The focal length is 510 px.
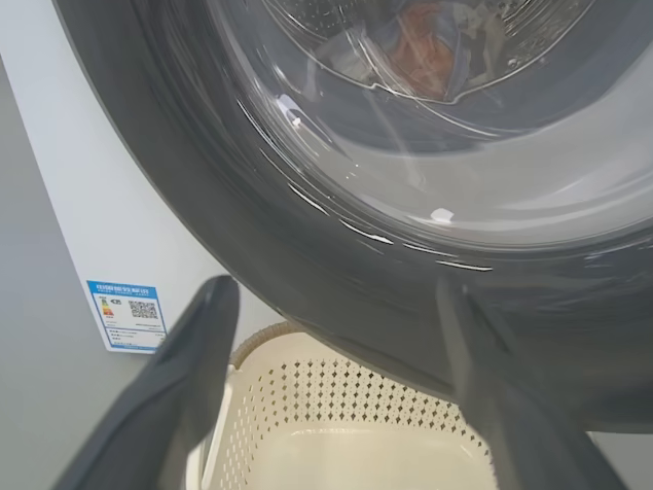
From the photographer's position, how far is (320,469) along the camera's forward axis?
508 mm

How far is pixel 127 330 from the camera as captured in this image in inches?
21.31

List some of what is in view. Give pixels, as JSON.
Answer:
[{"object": "clothes", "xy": [425, 40]}]

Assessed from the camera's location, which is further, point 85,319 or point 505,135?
point 85,319

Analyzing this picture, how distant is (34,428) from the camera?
51.7 cm

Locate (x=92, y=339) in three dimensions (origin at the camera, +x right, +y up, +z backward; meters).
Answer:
(-0.267, -0.107, -0.594)

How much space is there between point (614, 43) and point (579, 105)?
49 mm

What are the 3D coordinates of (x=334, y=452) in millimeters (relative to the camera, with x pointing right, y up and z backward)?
(9, -206, -519)

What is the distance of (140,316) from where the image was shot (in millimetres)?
521

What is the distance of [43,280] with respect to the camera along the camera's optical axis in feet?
2.119

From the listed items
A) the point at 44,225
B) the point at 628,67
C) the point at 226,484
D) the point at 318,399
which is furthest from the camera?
the point at 44,225

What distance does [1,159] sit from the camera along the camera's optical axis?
75.5 centimetres

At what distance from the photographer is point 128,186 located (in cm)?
40.4

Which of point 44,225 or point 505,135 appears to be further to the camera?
point 44,225

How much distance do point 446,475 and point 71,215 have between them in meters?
0.425

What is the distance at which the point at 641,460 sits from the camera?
1.680 feet

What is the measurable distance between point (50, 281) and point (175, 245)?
0.965ft

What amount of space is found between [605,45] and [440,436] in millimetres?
397
